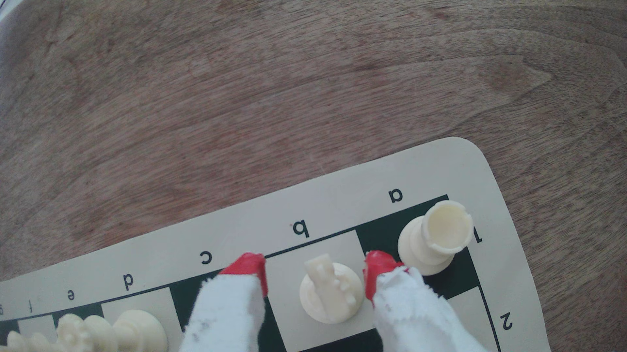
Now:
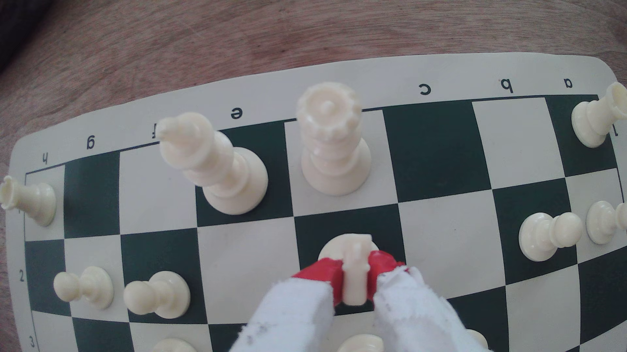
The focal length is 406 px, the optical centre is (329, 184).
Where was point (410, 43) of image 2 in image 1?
[192, 202]
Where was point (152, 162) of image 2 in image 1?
[36, 332]
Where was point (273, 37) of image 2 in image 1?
[84, 215]
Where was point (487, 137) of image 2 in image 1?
[277, 298]
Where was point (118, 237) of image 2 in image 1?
out of view
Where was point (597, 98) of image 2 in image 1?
[445, 199]
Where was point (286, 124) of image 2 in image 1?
[103, 305]
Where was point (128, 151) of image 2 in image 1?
[22, 321]
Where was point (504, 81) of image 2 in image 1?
[297, 225]
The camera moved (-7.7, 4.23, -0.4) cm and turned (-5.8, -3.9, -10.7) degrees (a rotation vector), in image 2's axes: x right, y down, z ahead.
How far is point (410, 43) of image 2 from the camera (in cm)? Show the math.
Same point in image 1: (192, 202)
Lens distortion: too large to triangulate
Depth ~ 15.9 cm
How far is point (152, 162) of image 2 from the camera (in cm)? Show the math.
Same point in image 1: (36, 332)
Lens distortion: too large to triangulate
Depth ~ 15.2 cm
